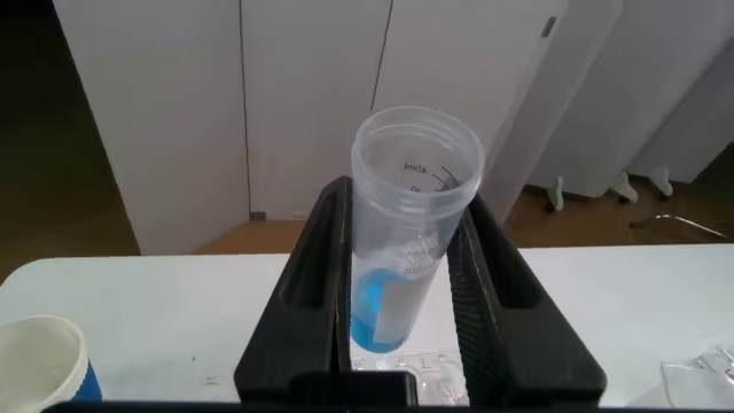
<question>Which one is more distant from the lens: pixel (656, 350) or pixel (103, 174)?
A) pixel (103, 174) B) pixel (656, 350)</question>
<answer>A)</answer>
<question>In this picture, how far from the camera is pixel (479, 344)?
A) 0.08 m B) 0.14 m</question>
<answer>A)</answer>
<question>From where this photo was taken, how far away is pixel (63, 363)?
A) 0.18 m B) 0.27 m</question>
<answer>B)</answer>
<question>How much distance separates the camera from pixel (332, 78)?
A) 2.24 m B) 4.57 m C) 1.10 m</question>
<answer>C)</answer>
